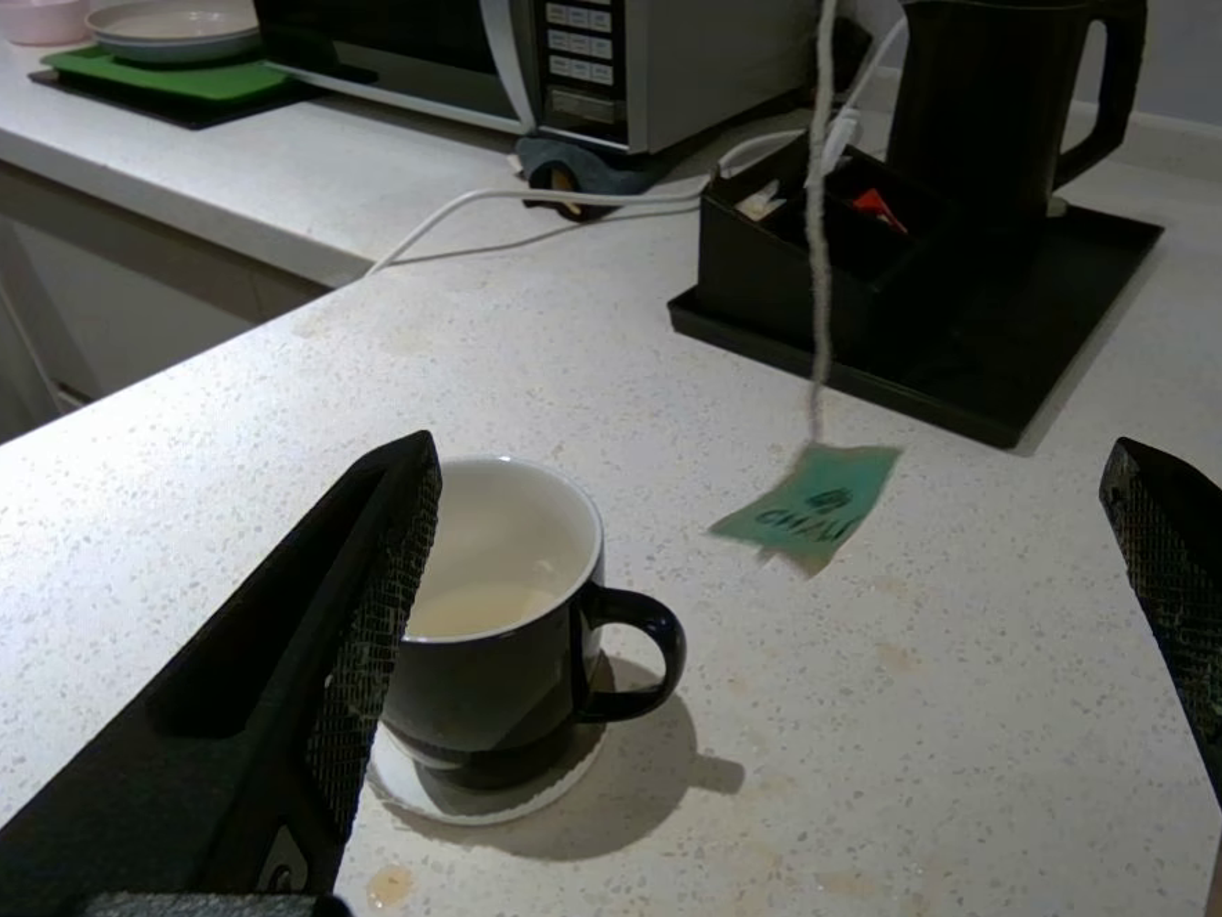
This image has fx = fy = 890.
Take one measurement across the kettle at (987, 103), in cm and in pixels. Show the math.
Actual size ≈ 17.2 cm
Edge pixels: (899, 95), (1127, 118)
Size in pixels = √((1127 − 899)² + (118 − 95)²) = 229 px
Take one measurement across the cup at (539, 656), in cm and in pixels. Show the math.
Actual size ≈ 11.1 cm
Edge pixels: (509, 784), (580, 490)
Size in pixels = √((580 − 509)² + (784 − 490)²) = 302 px
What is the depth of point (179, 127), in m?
0.88
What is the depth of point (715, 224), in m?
0.52
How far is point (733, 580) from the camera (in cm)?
42.6
